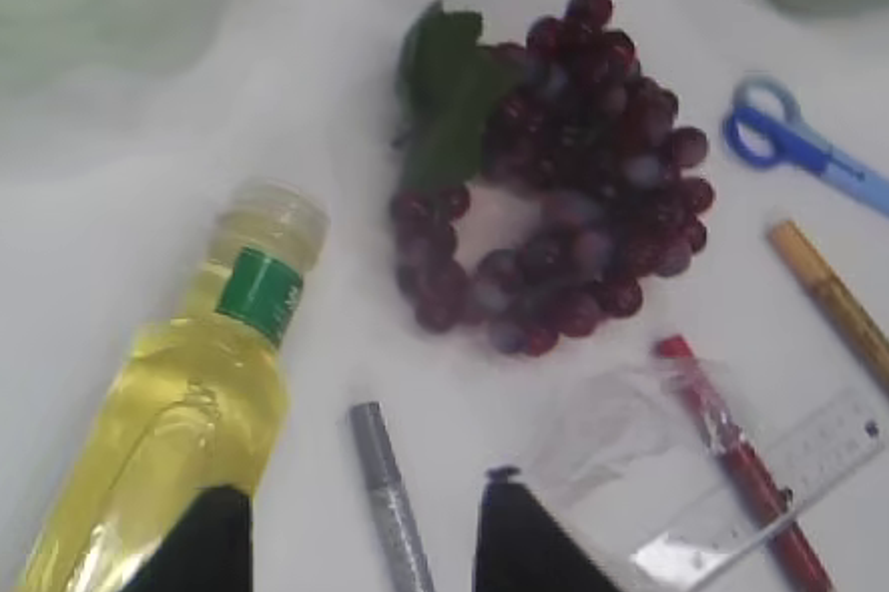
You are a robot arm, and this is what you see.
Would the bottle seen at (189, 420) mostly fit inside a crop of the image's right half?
no

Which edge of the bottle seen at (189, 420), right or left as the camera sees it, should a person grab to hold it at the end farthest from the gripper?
left

